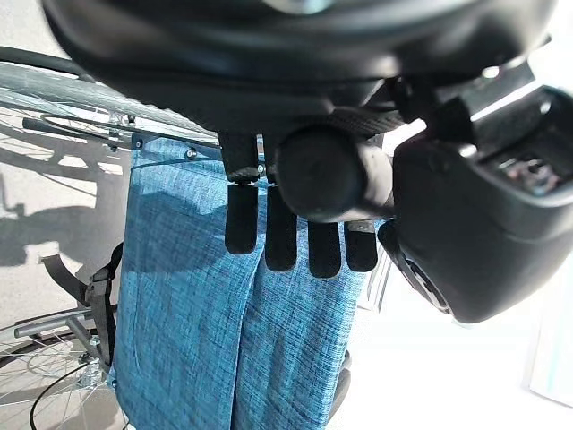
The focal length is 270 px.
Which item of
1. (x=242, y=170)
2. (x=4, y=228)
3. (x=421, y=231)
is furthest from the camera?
(x=4, y=228)

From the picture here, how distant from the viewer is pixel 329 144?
7.0 centimetres

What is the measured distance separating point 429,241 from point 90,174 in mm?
861

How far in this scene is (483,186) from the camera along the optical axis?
0.05 meters

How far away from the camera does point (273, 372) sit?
0.856 ft

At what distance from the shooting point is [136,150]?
401mm

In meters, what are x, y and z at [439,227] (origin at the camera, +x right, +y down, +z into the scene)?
(0.031, 0.001, 0.061)

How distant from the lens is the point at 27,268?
0.62 metres

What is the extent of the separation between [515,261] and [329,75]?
50 mm

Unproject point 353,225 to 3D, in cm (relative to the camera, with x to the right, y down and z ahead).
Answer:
(2.7, 0.0, 13.8)

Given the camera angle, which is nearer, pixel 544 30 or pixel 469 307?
pixel 544 30

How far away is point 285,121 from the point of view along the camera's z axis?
0.07 m

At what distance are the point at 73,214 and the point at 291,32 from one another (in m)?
0.86

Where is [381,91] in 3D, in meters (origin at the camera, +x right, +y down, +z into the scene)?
(0.019, -0.031, 0.062)

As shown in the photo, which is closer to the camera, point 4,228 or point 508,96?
point 508,96

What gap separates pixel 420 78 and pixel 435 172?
0.02 m

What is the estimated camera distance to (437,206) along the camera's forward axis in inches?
2.33

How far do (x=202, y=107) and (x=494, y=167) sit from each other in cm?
6.1

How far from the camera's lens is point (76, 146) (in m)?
0.66

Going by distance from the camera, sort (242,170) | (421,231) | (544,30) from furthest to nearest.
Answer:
1. (242,170)
2. (421,231)
3. (544,30)

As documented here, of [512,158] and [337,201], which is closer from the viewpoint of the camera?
[512,158]

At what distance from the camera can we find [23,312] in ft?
2.06

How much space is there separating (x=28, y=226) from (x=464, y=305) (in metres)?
0.85
